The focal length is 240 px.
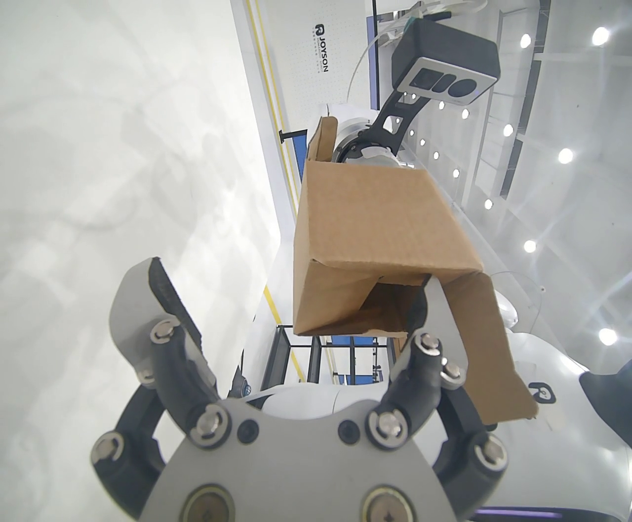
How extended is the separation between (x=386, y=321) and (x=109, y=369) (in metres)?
0.23

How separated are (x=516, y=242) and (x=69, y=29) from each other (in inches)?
217.43

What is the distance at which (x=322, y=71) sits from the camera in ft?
7.59

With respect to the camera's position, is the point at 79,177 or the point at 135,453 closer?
the point at 135,453

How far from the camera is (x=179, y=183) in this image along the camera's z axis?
0.974 ft

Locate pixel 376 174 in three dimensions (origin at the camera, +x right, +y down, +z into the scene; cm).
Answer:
(4.5, -5.4, 14.0)

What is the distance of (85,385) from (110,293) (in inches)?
2.95

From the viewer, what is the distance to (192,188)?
324 mm

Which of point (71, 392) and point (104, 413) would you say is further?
point (104, 413)

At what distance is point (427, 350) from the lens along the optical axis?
79mm

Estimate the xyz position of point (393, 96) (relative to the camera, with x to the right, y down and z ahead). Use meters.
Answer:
(0.077, -0.143, 0.194)

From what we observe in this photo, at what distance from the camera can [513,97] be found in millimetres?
3616

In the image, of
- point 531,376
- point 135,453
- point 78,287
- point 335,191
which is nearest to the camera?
point 135,453

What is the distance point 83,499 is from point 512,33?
20.251 ft

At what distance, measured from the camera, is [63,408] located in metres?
0.15

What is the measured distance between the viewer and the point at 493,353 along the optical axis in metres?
0.10

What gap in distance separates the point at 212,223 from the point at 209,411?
1.149 feet

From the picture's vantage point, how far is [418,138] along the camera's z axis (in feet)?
20.83

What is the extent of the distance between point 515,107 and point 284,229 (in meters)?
4.41

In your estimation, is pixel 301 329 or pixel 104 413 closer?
pixel 301 329

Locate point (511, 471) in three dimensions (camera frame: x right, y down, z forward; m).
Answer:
(0.271, 0.267, 0.272)

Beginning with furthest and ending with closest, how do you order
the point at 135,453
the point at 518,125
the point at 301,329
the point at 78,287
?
the point at 518,125
the point at 78,287
the point at 301,329
the point at 135,453

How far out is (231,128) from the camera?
0.44 m
